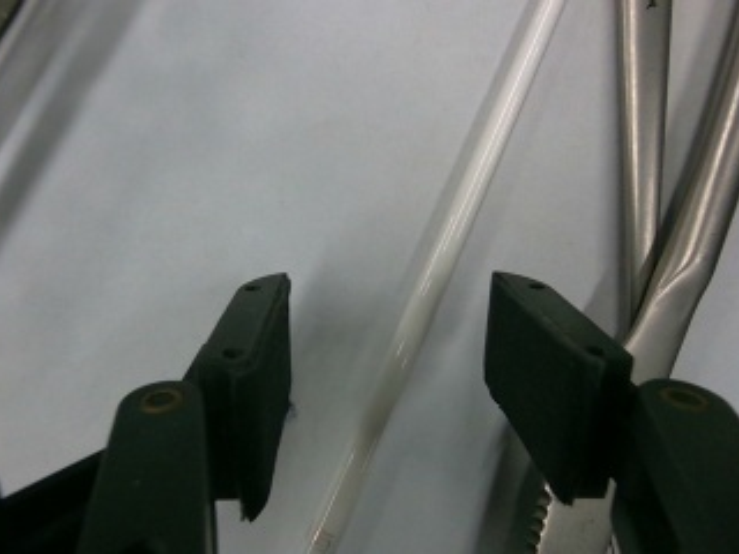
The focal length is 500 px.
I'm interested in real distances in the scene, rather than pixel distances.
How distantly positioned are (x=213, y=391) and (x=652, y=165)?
0.361ft

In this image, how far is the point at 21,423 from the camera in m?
0.119

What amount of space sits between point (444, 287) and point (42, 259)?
97 mm

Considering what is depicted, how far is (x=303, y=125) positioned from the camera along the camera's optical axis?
0.119 meters

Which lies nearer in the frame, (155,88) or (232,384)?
(232,384)

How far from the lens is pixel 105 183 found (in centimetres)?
11.7

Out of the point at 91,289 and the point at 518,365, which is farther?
the point at 91,289

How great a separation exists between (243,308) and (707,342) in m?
0.112

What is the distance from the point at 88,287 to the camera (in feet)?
0.388

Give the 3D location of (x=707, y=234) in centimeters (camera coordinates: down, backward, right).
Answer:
(-1.0, -11.7, 7.7)

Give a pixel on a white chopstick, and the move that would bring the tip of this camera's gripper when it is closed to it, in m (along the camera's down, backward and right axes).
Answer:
(460, 220), offset (-0.021, -0.008, 0.017)

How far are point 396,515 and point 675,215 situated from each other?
3.86 inches

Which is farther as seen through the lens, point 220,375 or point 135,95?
point 135,95

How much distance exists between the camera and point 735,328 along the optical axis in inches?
4.94

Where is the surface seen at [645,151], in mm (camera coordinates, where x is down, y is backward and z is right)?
(-30, -120, 65)

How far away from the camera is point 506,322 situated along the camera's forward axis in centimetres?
9.0

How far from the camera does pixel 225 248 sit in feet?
0.392

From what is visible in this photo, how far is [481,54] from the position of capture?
12.0cm
